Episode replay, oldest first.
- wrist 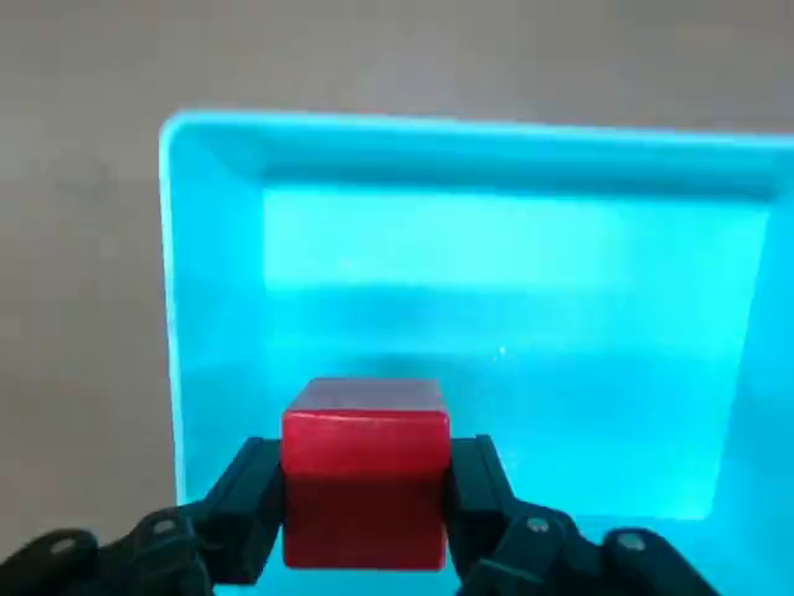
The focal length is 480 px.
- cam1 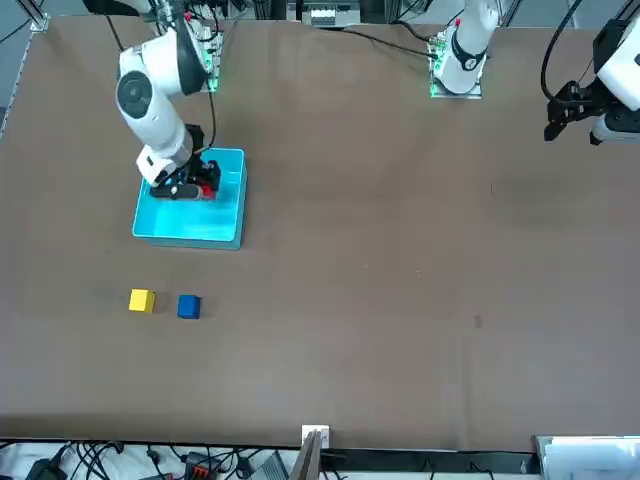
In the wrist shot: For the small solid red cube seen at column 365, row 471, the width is 41 millimetres.
